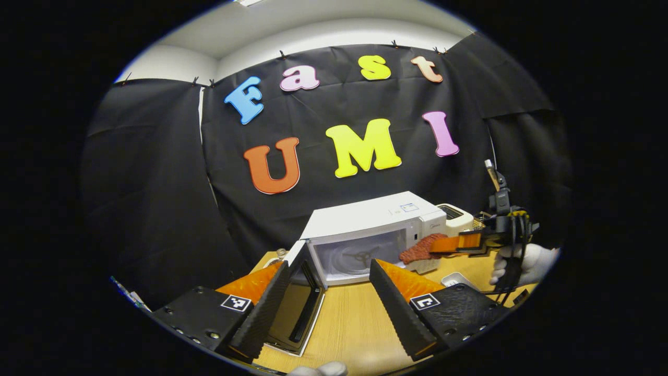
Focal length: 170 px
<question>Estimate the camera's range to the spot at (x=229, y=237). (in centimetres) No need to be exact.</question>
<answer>Along the camera's viewing axis, the spot at (x=229, y=237) is 77 cm out.</answer>
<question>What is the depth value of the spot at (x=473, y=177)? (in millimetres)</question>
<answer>The camera sees the spot at (x=473, y=177) at a depth of 729 mm.</answer>
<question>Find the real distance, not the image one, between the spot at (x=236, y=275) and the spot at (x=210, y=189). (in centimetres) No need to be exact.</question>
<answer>The segment joining the spot at (x=236, y=275) and the spot at (x=210, y=189) has a length of 58 cm.</answer>
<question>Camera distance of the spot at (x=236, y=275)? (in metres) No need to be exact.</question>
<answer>The distance between the lens and the spot at (x=236, y=275) is 0.74 m.</answer>
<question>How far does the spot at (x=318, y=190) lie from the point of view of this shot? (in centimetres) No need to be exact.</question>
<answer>Relative to the camera, the spot at (x=318, y=190) sits at a depth of 80 cm.</answer>
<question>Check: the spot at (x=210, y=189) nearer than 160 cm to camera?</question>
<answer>Yes</answer>
